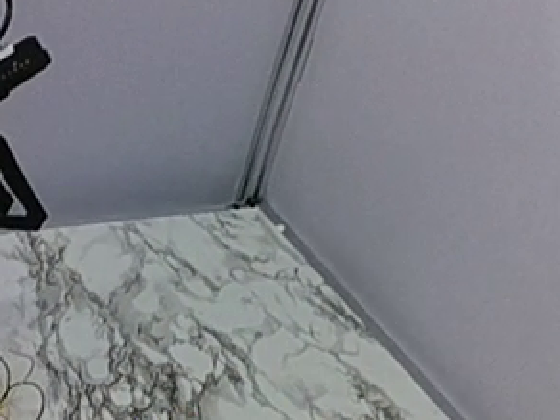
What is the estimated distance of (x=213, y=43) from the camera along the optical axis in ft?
2.91

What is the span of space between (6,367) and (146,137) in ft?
1.34

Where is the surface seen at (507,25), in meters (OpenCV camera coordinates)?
(0.240, -0.201, 0.663)

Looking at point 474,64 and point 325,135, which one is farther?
point 325,135

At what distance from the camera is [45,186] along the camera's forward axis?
862 mm

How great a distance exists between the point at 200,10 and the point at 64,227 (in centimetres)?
33.4

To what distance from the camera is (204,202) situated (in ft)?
3.40

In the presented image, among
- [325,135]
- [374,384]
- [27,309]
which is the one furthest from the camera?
[325,135]

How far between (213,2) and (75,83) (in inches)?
8.22

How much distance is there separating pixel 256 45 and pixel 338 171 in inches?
8.57

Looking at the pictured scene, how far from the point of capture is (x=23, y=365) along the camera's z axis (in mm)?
610

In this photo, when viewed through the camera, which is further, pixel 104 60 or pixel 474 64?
pixel 104 60

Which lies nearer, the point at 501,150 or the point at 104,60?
the point at 501,150

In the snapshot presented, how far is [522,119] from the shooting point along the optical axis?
0.66 metres

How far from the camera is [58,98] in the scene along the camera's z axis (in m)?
0.80

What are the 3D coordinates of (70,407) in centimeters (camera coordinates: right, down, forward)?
(-20.0, 18.3, 58.4)

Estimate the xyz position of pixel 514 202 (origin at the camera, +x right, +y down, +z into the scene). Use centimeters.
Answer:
(24.7, -1.1, 66.9)

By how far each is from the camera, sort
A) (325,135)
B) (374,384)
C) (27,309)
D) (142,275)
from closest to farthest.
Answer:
(27,309) → (374,384) → (142,275) → (325,135)

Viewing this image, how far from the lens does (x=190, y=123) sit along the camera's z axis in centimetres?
94.1

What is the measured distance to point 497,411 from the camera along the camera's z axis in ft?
2.26

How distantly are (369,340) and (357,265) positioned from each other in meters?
0.12

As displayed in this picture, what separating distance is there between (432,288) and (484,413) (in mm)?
160

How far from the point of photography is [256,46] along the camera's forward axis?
92.9cm
